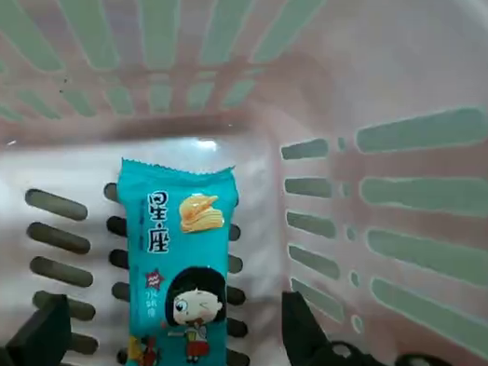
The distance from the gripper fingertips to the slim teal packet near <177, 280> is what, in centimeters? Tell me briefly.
The distance separating the slim teal packet near <177, 280> from the fingertips is 0.8 centimeters.
